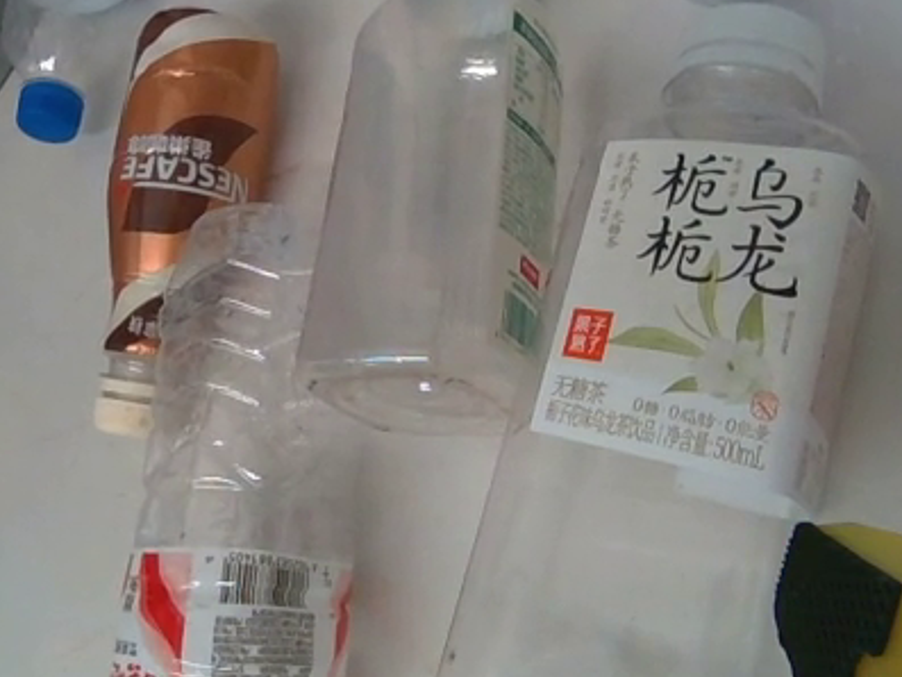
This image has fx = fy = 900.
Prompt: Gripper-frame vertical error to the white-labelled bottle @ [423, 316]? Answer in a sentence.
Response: The gripper should go 4.4 cm down.

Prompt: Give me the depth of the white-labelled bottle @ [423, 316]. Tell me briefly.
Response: Depth: 22.7 cm.

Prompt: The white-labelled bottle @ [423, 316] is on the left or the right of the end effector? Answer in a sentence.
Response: I'm going with right.

